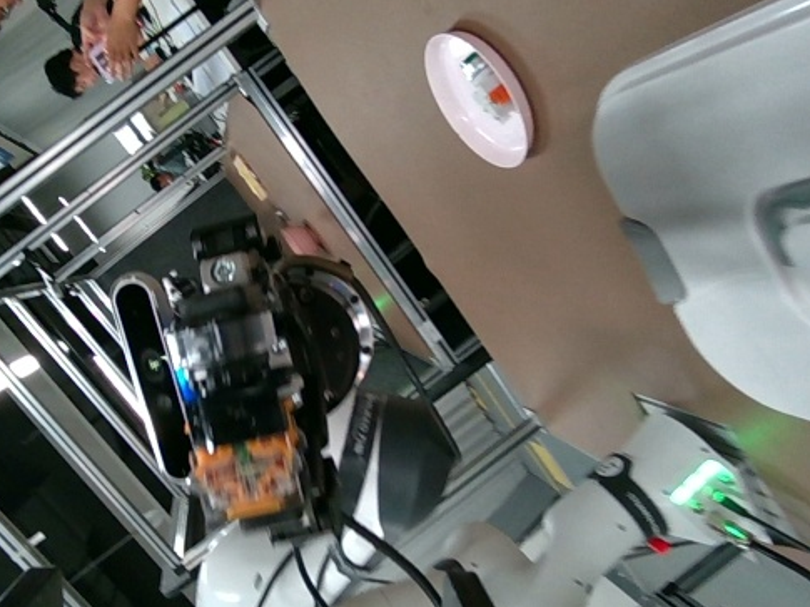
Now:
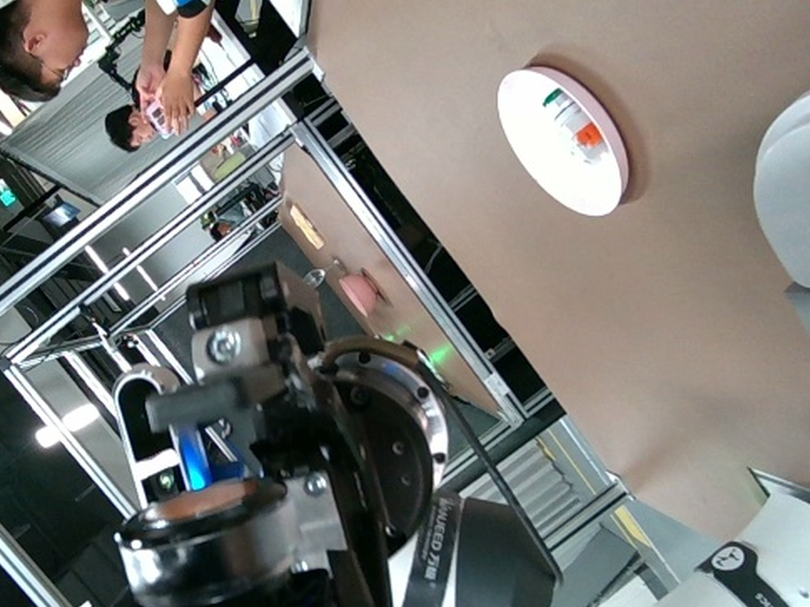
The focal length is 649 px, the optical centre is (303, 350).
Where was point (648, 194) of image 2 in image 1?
[549, 149]
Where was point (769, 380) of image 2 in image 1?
[644, 313]
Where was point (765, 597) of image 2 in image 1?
[636, 496]
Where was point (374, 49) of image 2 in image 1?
[316, 5]
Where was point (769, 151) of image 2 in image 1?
[601, 112]
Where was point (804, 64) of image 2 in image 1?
[656, 43]
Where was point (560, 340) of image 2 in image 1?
[482, 285]
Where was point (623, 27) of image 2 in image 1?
[526, 1]
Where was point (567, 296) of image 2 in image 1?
[487, 243]
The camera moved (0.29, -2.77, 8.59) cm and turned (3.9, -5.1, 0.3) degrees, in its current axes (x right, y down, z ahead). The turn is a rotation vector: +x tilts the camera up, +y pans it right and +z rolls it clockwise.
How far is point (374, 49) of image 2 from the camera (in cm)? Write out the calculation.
Match in image 1: (316, 5)
Lens distortion: small
Without the rotation = (316, 5) rotated by (-3.9, 5.1, -0.3) degrees = (371, 58)
Disparity in y = 58 - 49 = 9 px, too small to triangulate
Estimated depth ≈ 100.1 cm
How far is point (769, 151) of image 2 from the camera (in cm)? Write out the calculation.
Match in image 1: (601, 112)
Lens distortion: small
Without the rotation = (601, 112) rotated by (-3.9, 5.1, -0.3) degrees = (665, 150)
Disparity in x = 665 - 769 = -104 px
Pixels from centre = 665 - 303 = 362 px
Depth = (focal length · move right - pixels from centre · move ahead) / disparity = (649 · 0.29 - 362 · 8.59) / (-104) = (188.21 - 3109.58) / (-104) = -2921.37 / (-104) = 28.1 cm
